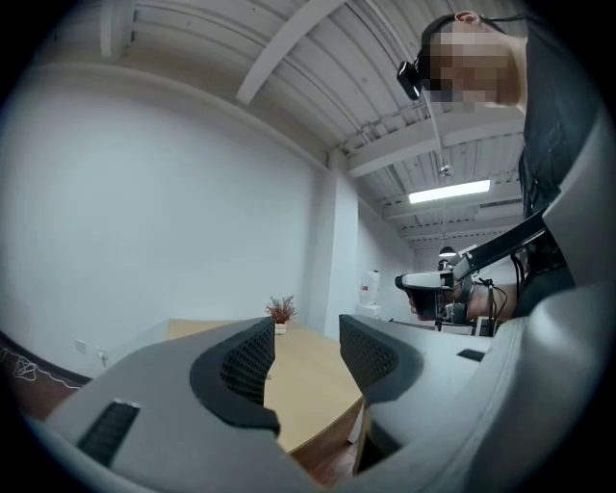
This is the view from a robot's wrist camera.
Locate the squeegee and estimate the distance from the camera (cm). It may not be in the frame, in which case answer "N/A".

N/A

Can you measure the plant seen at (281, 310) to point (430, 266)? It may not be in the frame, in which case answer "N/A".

623 cm.

